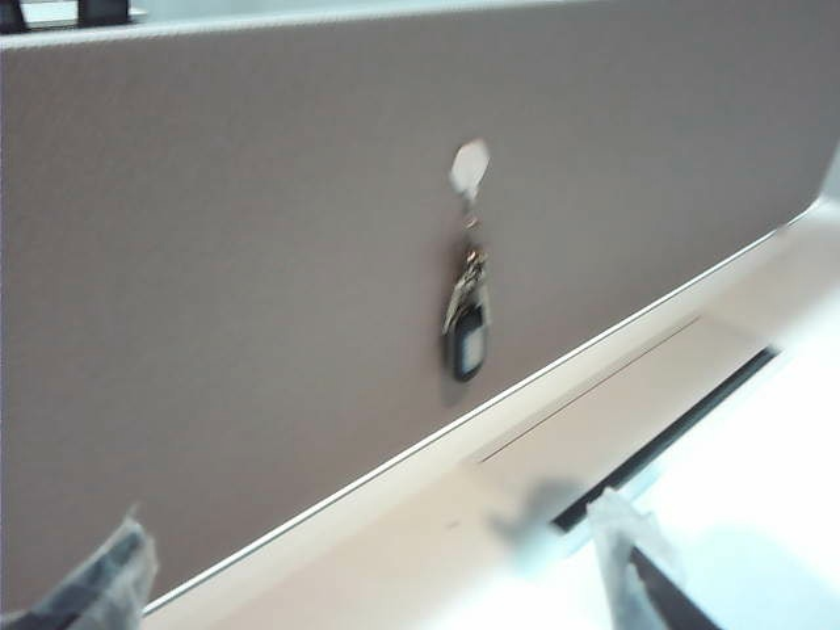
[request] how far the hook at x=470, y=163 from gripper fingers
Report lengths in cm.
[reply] 33 centimetres
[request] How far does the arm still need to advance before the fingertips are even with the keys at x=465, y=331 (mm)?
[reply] 331 millimetres
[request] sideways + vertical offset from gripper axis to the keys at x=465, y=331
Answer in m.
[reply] 0.03 metres right, 0.15 metres down
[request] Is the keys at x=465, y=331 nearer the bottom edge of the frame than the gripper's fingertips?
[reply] no
